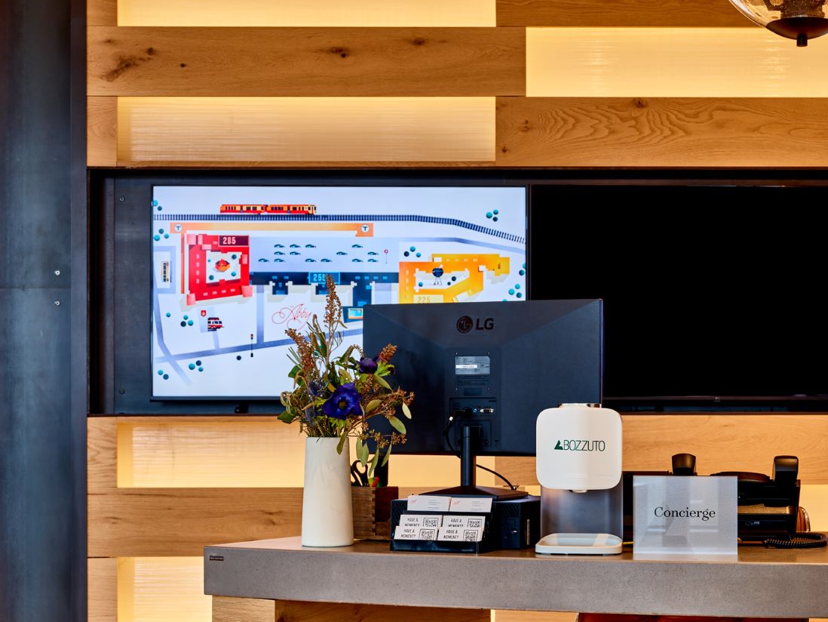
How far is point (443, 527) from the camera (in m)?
2.377
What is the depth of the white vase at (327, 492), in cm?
248.8
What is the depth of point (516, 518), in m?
2.424
